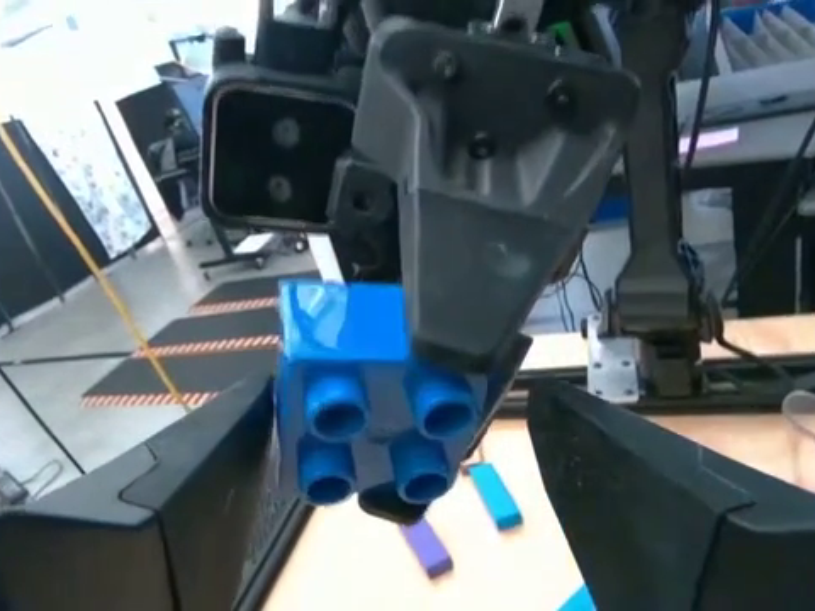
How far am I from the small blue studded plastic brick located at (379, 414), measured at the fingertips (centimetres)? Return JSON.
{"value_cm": 2.7}

